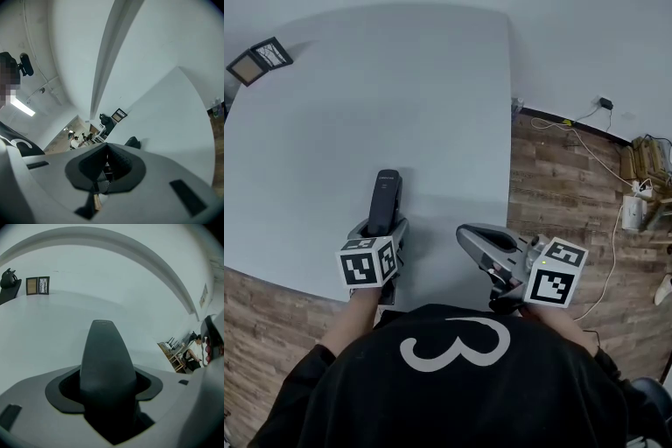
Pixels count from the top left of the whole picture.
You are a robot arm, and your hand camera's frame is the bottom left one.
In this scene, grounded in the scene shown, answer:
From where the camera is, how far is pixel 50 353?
0.334 feet

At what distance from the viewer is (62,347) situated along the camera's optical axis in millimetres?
124

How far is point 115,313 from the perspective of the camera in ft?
1.286

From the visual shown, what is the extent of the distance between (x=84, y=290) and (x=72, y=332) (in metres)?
0.650

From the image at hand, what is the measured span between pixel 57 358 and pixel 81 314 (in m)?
0.211

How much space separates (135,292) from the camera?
660mm

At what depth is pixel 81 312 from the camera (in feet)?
0.892

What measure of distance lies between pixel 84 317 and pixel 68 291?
60.6 centimetres

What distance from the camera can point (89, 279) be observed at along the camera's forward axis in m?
0.518

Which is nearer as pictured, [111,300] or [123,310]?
[123,310]

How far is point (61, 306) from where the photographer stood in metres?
0.251

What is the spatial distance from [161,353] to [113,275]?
763 mm

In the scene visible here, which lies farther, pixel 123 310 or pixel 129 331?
pixel 123 310

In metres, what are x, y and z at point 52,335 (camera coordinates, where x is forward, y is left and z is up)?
(0.131, 0.152, 0.000)

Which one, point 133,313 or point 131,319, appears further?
point 133,313

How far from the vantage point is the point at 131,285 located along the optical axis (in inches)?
23.74

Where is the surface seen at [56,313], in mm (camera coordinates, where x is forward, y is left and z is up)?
(199, 215, 89)

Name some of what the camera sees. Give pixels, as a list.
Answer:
- telephone (107, 355)
- person (194, 355)
